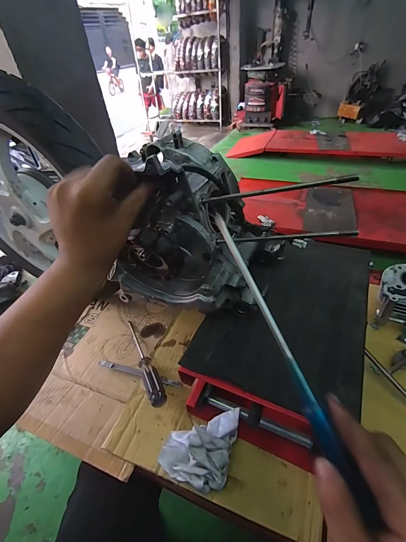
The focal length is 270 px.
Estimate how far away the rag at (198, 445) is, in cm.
40.3
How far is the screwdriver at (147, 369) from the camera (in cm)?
53.7
